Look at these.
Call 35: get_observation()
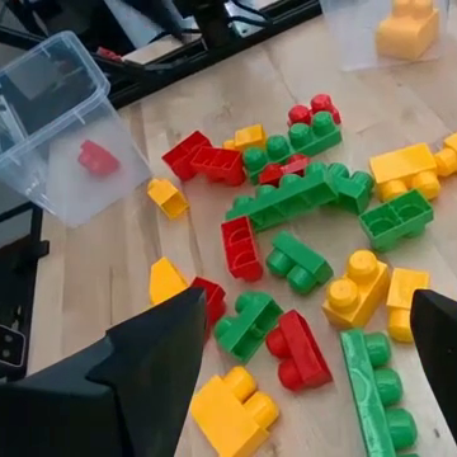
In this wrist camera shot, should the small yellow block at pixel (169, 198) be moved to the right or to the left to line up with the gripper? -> right
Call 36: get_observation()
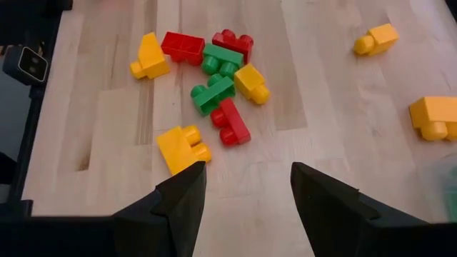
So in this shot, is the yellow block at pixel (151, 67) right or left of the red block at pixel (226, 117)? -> left
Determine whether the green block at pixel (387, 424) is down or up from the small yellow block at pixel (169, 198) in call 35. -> down
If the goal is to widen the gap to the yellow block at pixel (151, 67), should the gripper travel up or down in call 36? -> down
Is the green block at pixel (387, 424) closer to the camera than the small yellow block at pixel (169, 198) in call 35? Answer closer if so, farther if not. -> closer
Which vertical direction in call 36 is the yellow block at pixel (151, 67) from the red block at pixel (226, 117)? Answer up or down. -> up
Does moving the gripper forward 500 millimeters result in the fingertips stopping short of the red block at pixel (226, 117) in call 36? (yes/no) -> no
